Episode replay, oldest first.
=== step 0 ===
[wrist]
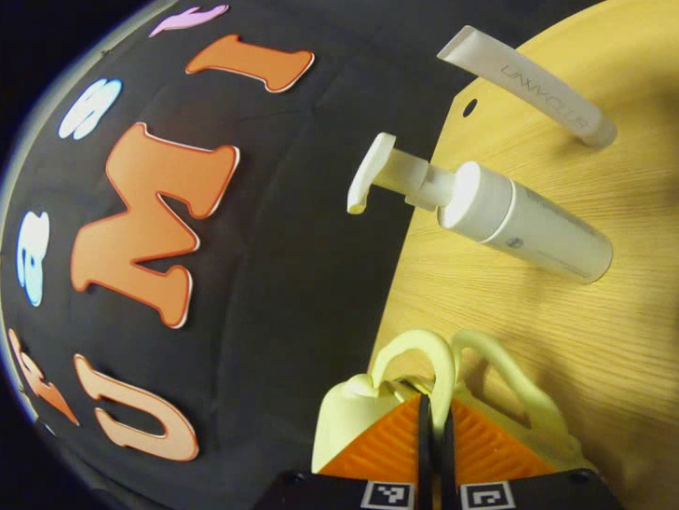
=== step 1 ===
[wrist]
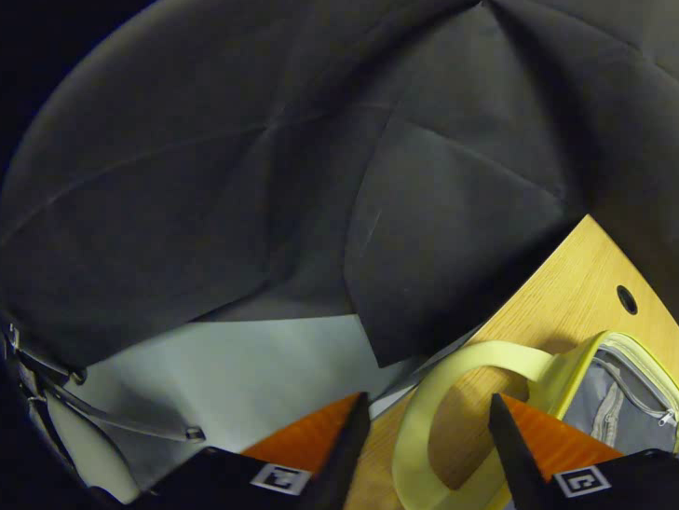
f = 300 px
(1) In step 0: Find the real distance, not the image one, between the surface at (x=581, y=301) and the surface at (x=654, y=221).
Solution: 9.1 cm
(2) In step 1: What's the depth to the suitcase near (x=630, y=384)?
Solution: 16.3 cm
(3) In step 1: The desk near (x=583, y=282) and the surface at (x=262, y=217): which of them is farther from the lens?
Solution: The surface at (x=262, y=217)
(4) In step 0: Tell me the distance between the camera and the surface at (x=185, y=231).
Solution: 52.2 cm
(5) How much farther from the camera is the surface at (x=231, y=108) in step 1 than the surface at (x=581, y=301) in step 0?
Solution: 16.7 cm
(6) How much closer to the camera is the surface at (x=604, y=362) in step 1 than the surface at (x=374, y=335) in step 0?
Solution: 43.5 cm
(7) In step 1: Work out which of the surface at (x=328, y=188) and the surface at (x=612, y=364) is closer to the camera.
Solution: The surface at (x=612, y=364)
